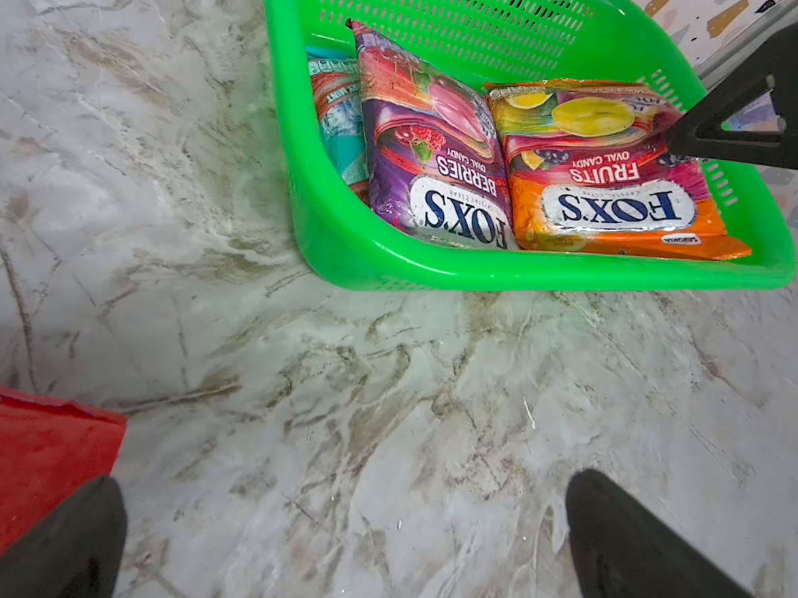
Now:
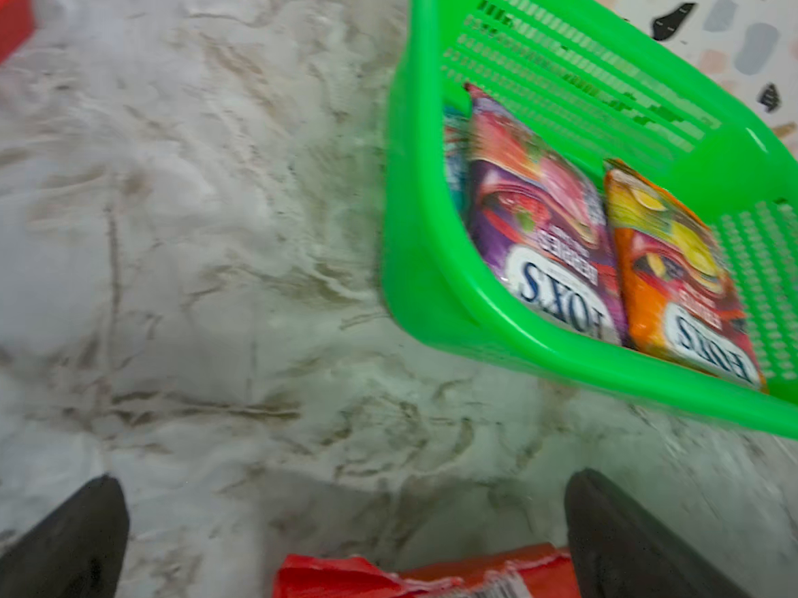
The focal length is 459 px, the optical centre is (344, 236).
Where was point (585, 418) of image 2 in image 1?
[511, 314]
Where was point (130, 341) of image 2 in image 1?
[52, 364]
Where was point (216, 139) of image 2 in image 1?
[99, 139]
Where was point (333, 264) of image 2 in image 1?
[246, 236]
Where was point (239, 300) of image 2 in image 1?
[157, 295]
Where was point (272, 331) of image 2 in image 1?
[198, 316]
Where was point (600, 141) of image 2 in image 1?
[491, 52]
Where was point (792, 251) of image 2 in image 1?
hidden
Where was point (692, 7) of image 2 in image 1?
out of view
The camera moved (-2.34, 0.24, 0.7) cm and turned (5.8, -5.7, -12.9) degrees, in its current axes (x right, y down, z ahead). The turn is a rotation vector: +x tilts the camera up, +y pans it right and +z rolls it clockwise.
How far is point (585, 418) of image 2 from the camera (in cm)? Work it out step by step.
In image 1: (511, 314)
Lens distortion: small, but non-square pixels can throw off triangulation
Estimated depth ≈ 27.9 cm
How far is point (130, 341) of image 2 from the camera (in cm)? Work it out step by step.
In image 1: (52, 364)
Lens distortion: small, but non-square pixels can throw off triangulation
Estimated depth ≈ 18.6 cm
